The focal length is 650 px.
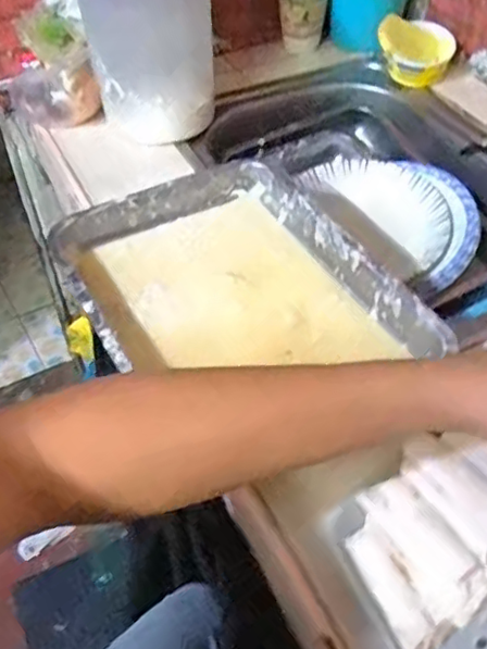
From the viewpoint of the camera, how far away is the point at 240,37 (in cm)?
103.1

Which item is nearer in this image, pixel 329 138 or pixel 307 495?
pixel 307 495

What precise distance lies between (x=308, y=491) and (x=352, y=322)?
7.26 inches

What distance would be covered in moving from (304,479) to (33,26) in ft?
2.295

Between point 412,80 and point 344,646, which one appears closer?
point 344,646

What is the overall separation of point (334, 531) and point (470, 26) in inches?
31.73

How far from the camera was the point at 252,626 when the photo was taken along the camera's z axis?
641mm

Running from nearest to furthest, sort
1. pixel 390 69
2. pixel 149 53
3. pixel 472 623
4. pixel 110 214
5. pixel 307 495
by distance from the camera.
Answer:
pixel 472 623
pixel 307 495
pixel 110 214
pixel 149 53
pixel 390 69

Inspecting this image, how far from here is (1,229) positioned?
171.9cm

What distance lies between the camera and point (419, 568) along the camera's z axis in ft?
1.453

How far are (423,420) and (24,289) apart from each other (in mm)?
1366

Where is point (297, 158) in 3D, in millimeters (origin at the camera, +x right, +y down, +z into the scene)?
(77, -236, 927)

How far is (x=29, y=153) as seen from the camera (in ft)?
3.277

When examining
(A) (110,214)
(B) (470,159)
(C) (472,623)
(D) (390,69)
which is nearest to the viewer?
(C) (472,623)

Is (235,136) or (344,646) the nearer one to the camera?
(344,646)

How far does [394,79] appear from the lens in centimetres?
96.3

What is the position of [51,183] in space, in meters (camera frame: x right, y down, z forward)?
(-0.300, -0.221, 1.032)

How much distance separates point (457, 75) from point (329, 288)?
52.2cm

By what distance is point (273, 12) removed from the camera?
1049mm

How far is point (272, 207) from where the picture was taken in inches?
28.88

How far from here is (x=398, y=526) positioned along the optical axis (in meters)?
0.456

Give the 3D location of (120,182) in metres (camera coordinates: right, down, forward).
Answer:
(-0.169, -0.196, 0.904)

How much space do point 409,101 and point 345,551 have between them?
0.710 meters
